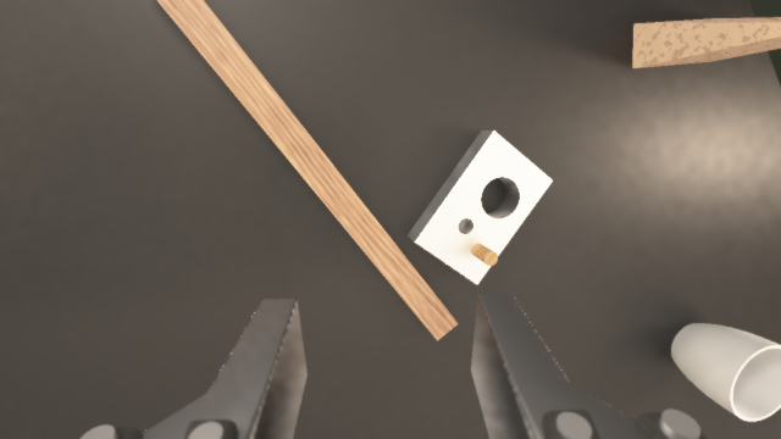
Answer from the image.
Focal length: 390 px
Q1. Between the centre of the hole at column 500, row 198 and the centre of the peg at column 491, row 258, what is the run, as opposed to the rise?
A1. 3.6 centimeters

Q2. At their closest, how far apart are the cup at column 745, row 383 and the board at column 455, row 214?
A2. 18.2 centimeters

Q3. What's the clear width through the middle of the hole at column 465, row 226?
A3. 1.0 centimeters

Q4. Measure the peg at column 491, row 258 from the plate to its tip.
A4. 1.9 centimeters

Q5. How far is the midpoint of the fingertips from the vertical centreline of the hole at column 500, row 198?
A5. 10.2 centimeters

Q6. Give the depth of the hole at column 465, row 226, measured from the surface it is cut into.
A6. 1.3 centimeters

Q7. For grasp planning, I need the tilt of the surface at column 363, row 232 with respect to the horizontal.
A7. 0°

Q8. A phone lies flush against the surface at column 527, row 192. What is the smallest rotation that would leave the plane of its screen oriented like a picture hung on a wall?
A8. 90°

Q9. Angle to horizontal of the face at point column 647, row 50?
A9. 90°

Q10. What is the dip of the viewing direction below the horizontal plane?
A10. 73°

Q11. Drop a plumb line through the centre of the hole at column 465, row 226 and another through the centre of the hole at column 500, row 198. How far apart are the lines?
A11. 2.8 centimeters

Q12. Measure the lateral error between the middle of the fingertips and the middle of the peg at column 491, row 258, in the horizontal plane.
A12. 9.0 centimeters

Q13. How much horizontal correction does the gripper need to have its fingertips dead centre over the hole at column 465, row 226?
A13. 7.9 centimeters

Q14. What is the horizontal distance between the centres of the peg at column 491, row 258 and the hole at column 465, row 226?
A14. 1.8 centimeters

